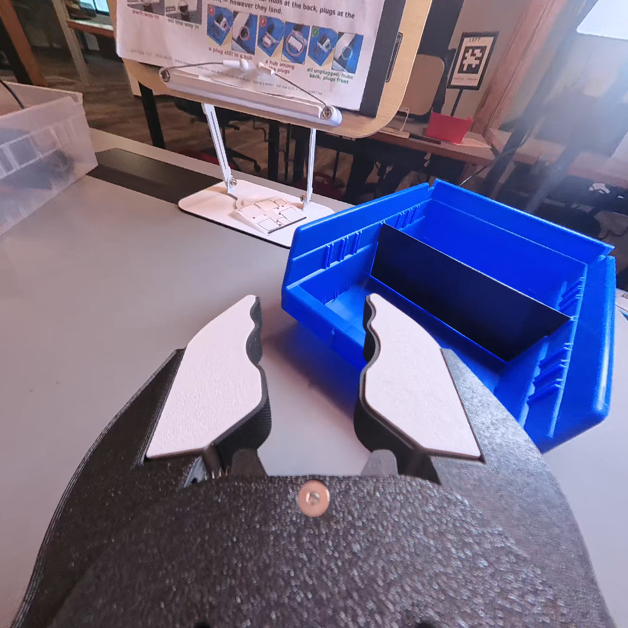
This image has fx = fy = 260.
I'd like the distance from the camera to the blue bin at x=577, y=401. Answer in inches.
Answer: 5.6 in
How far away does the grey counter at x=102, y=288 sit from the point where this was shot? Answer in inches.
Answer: 10.7 in
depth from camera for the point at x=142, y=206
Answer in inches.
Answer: 15.7 in
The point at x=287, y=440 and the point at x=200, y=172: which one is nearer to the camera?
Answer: the point at x=287, y=440
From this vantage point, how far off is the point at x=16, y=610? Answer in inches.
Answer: 4.8 in
